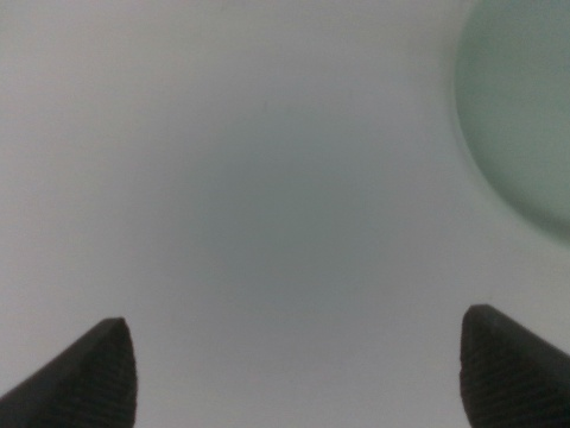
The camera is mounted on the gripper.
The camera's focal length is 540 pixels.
In this image, the depth of the spot at pixel x=36, y=323 is roughly 276 mm.
Comparing the spot at pixel x=55, y=365 and the spot at pixel x=365, y=98, the smaller distance from the camera belongs to the spot at pixel x=55, y=365.
The actual distance between the spot at pixel x=385, y=143 and the spot at pixel x=55, y=365 is close to 254 mm.
Of the spot at pixel x=96, y=390 and the spot at pixel x=385, y=143, the shallower in depth is the spot at pixel x=96, y=390.
The vector from the spot at pixel x=4, y=234 to the spot at pixel x=36, y=323 has a length of 50 mm.
From where the picture was taken, the spot at pixel x=4, y=234 is about 283 mm away.
The z-distance from the camera to the spot at pixel x=244, y=290 is 291 mm.
